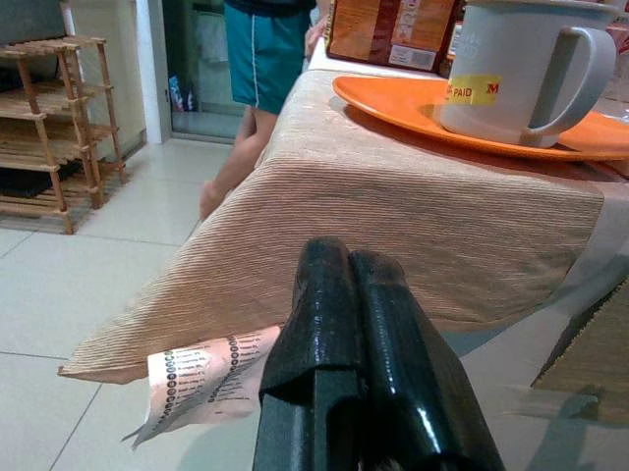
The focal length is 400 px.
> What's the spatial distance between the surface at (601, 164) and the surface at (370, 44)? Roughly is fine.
The surface at (370, 44) lies at a distance from the surface at (601, 164) of about 0.42 m.
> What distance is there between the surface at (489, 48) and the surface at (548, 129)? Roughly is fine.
The straight-line distance between the surface at (489, 48) and the surface at (548, 129) is 0.06 m.
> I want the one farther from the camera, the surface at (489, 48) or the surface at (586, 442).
In terms of distance to the camera, between the surface at (489, 48) and the surface at (586, 442) the larger belongs to the surface at (586, 442).
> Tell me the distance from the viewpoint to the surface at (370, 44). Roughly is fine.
In this image, the depth of the surface at (370, 44) is roughly 0.59 m.
